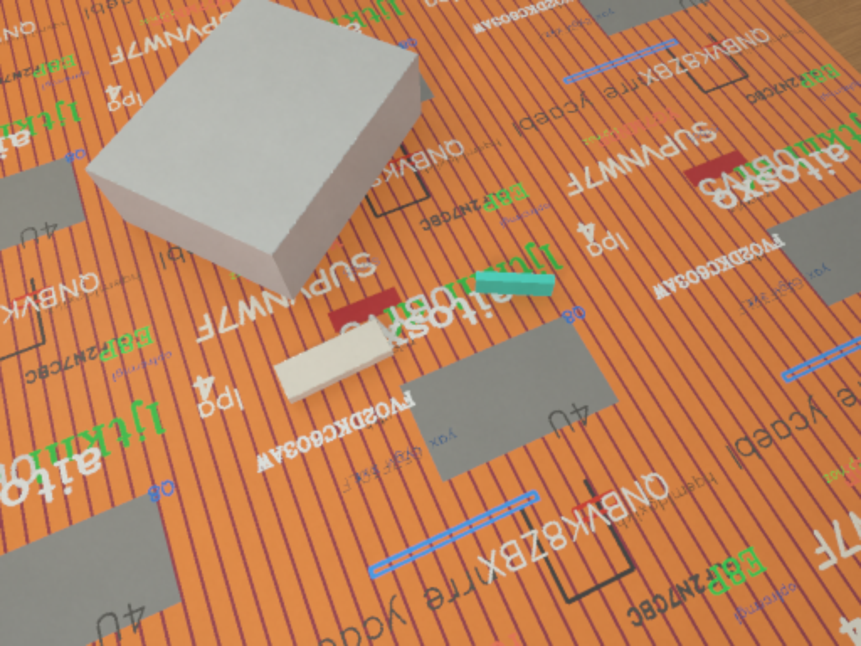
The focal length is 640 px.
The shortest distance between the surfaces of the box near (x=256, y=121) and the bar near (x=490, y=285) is 13.5 cm.
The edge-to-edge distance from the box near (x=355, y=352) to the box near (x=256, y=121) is 5.5 cm.
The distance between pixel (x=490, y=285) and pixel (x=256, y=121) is 24.6 cm.
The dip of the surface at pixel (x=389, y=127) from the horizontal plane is 90 degrees.
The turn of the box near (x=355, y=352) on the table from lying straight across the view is 27 degrees.
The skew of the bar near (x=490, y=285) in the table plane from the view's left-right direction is 4 degrees.
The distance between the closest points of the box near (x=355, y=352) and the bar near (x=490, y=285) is 8.9 cm.
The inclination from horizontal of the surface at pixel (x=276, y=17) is 0 degrees.
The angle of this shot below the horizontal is 64 degrees.
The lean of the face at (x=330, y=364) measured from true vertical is 90 degrees.
